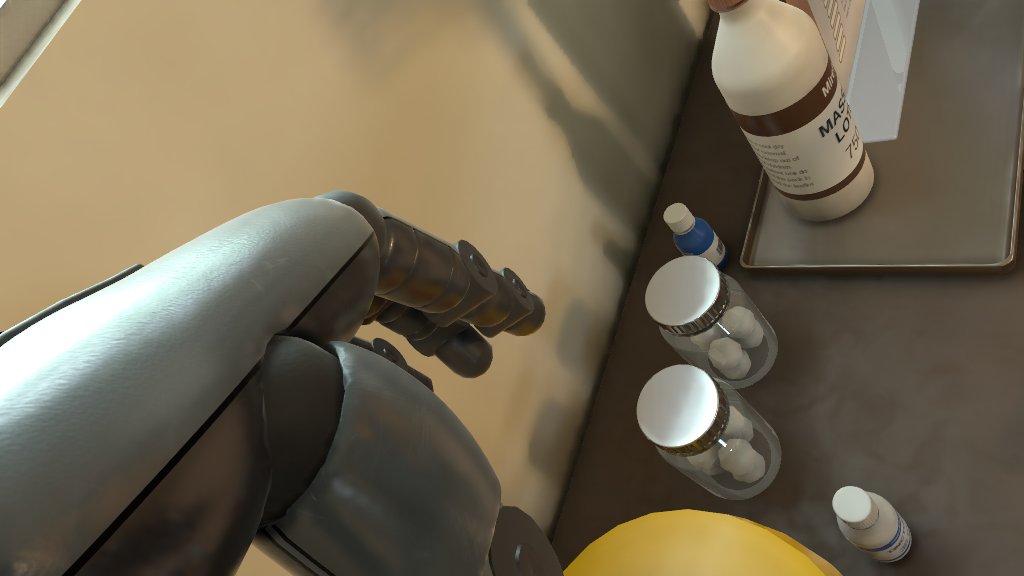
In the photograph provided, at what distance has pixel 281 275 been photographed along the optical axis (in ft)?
0.311

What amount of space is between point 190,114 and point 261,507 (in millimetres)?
356

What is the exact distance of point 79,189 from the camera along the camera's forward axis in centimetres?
33.3

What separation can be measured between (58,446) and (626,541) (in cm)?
36.8

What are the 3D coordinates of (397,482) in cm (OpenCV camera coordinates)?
(-1.5, 2.5, 8.6)

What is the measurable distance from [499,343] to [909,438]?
0.311 meters

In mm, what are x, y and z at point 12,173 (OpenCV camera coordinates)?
(-235, -54, 313)

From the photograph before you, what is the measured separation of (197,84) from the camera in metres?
0.375

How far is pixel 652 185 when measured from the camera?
74.0 cm

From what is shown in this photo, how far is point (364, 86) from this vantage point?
0.458m

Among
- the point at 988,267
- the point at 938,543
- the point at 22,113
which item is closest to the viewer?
the point at 22,113

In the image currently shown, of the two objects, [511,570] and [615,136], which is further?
[615,136]

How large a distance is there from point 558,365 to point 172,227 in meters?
0.359

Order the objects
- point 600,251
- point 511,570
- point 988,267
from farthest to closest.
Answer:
point 600,251
point 988,267
point 511,570

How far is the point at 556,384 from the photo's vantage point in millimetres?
619

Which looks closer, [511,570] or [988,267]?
[511,570]

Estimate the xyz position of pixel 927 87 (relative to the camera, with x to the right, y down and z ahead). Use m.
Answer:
(0.369, -0.178, 0.591)

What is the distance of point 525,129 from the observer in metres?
0.582

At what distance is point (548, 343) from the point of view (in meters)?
0.610

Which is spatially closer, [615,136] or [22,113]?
[22,113]

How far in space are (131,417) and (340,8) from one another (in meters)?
0.435

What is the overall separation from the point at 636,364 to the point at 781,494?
0.180 meters

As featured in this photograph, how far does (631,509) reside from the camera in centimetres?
57.0
